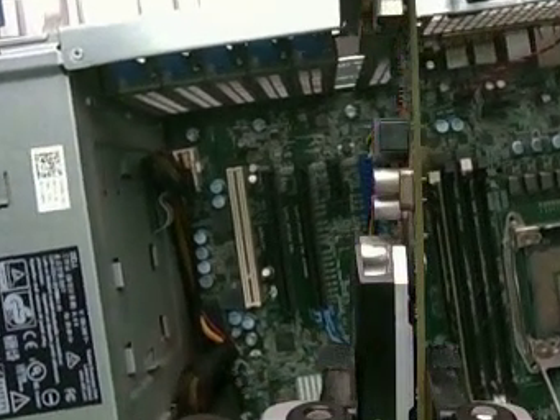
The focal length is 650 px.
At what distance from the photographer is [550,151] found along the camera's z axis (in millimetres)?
394

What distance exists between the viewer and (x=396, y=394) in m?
0.130

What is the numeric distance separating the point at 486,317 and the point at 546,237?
6.3cm

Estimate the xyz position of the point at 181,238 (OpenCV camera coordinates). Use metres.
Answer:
(-0.058, 0.017, 0.400)

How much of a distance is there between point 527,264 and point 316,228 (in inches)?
5.36

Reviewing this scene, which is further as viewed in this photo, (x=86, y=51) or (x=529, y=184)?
(x=529, y=184)

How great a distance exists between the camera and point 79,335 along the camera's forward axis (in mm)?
272

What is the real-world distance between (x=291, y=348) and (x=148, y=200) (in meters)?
0.130

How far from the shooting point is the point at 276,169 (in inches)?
16.07

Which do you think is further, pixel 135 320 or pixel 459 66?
pixel 459 66

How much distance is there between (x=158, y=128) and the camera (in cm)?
39.7

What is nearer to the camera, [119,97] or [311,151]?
[119,97]

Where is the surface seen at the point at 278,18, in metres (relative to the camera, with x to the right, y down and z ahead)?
(0.000, -0.077, 0.256)

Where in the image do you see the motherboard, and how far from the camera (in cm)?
(537, 174), 39.4 cm

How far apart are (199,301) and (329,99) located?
0.488ft

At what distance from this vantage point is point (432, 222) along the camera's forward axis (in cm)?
40.1

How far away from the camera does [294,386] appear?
1.354ft

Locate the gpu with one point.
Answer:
(385, 289)

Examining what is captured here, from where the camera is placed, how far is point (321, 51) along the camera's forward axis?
293 millimetres
